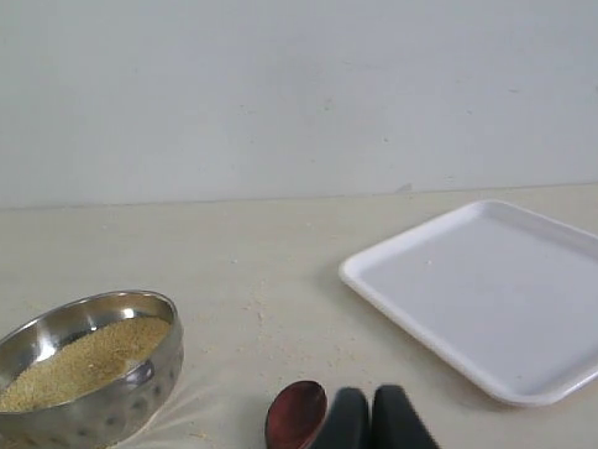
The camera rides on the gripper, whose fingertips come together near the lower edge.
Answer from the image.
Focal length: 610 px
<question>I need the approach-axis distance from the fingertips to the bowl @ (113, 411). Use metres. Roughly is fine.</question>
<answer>Roughly 0.23 m.</answer>
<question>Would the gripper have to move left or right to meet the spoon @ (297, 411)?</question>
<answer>From what I can see, left.</answer>
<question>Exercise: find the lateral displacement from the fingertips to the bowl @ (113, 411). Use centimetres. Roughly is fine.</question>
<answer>That's 16 cm to the left.</answer>
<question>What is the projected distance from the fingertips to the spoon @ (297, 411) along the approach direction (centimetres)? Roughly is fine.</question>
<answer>The spoon @ (297, 411): 24 cm.</answer>
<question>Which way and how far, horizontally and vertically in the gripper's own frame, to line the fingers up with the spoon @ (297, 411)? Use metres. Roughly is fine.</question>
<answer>It's 0.05 m to the left and 0.16 m down in the gripper's frame.</answer>
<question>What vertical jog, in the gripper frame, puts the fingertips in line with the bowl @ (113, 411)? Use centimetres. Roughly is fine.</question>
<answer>The up/down offset of the bowl @ (113, 411) from the tool axis, in the gripper's frame, is 15 cm down.</answer>
